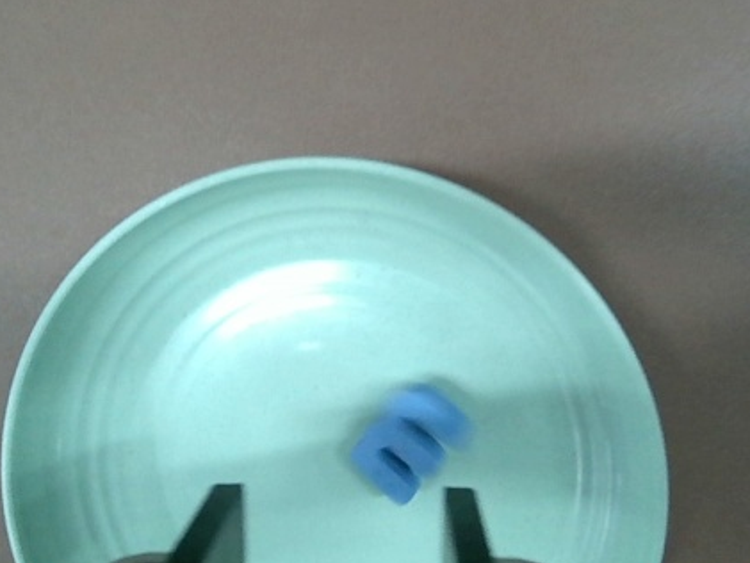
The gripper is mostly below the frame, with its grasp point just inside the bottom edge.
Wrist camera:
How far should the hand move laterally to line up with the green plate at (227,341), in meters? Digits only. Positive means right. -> -0.041
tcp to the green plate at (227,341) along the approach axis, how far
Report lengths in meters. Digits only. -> 0.061
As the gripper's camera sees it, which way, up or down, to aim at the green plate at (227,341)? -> up
